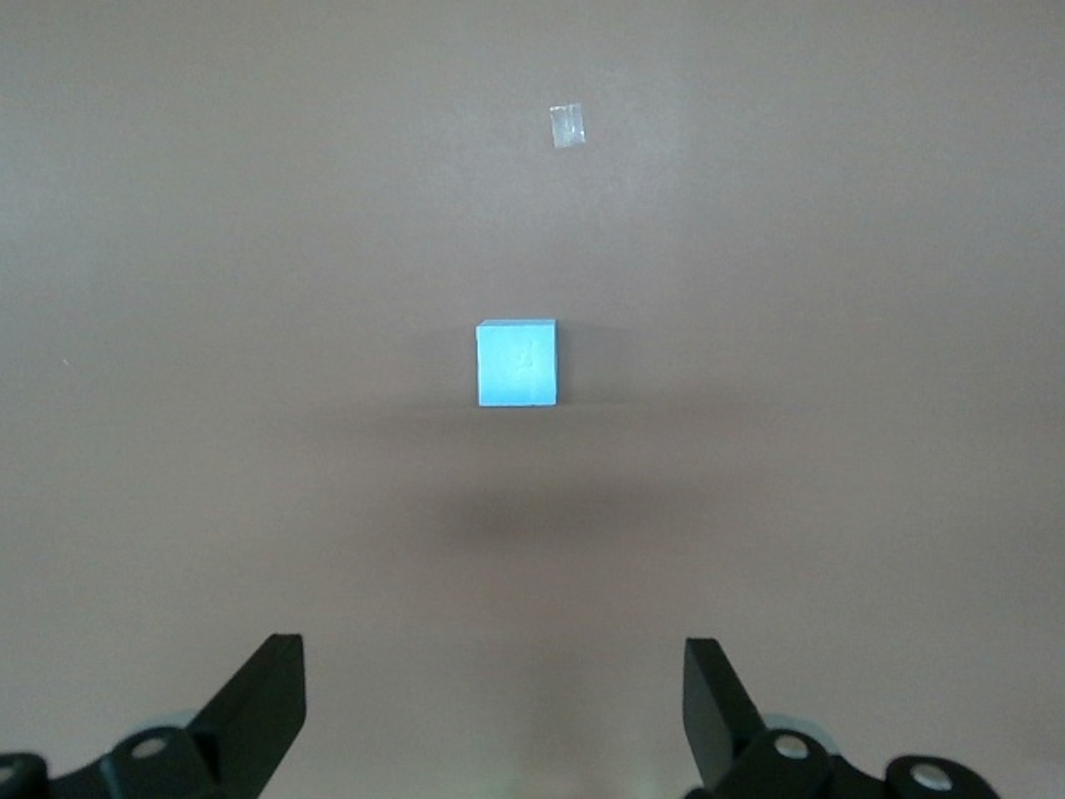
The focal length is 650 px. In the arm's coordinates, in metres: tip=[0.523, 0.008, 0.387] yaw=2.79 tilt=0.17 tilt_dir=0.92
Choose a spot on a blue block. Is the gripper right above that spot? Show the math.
Blue block: pixel (516, 348)
Where the gripper would land: (545, 380)
Gap right in the image ~ -0.022 m
Gap up in the image ~ 0.024 m
Image right, in the arm's axes = (cos(yaw), sin(yaw)) = (cos(2.79), sin(2.79)) = (-0.939, 0.344)
Image up, in the arm's axes = (-sin(yaw), cos(yaw)) = (-0.344, -0.939)
Move = gap right * image right + gap up * image up = -0.022 * (-0.939, 0.344) + 0.024 * (-0.344, -0.939) = (0.012, -0.030) m
Goal = tip + move = (0.523, 0.008) + (0.012, -0.030) = (0.535, -0.022) m
Distance to move = sqrt(0.012**2 + (-0.030)**2) = 0.032 m
Lined up (within 0.02 m)? 0.032 >= 0.02, so no
